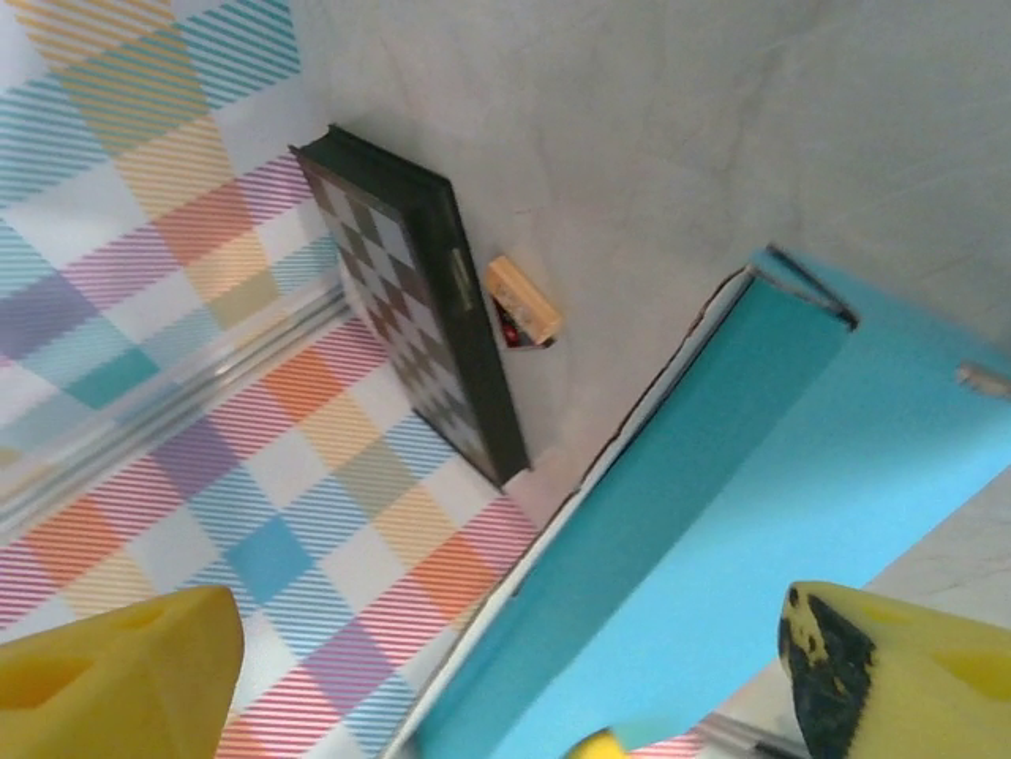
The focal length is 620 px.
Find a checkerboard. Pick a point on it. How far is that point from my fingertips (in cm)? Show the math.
Where the fingertips would meet: at (508, 615), depth ≈ 9.3 cm
Checkerboard: at (416, 317), depth ≈ 53.3 cm
Forward = object depth - fingertip depth = 53.3 - 9.3 = 44.0 cm
Right of the fingertips ≈ -7.2 cm
Down from the fingertips ≈ -9.0 cm
Total distance = √(forward² + right² + down²) = √(44.0² + (-7.2)² + (-9.0)²) = 45.5 cm
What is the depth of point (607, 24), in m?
0.243
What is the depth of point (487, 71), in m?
0.320
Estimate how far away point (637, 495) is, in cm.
14.6
